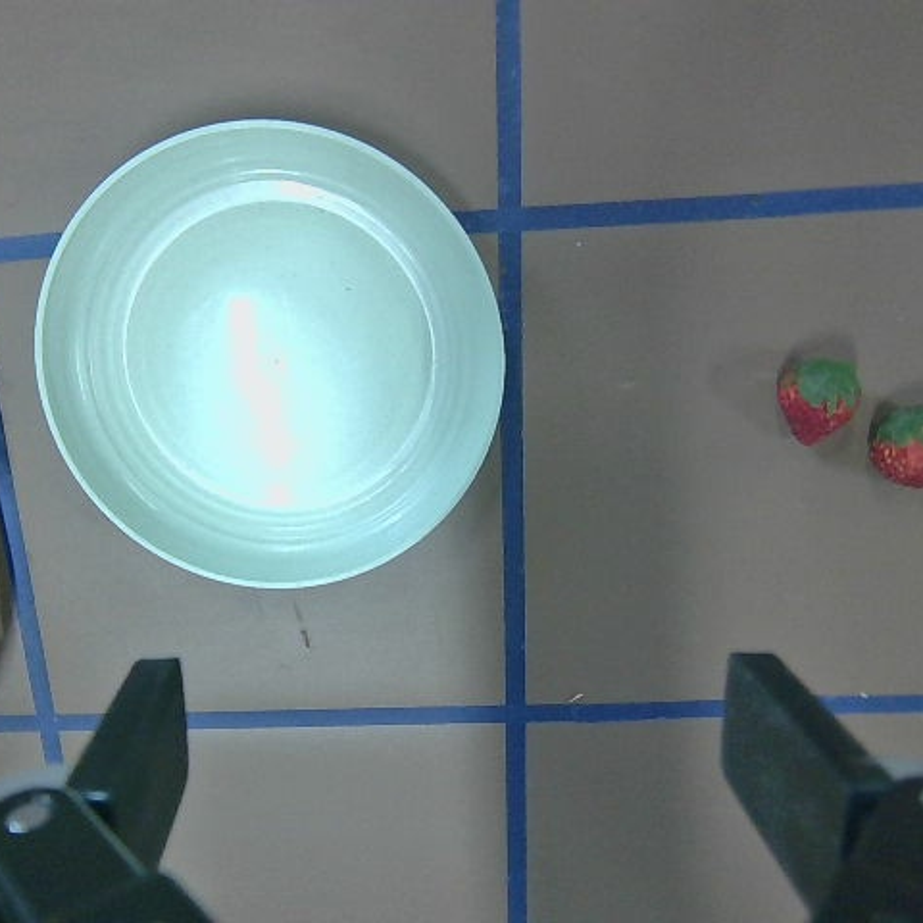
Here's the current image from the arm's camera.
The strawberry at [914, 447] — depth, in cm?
About 36.8 cm.
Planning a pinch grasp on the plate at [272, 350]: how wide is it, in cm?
About 19.4 cm.
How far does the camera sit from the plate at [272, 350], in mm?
About 389 mm.
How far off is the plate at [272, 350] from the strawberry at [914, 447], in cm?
About 27.0 cm.
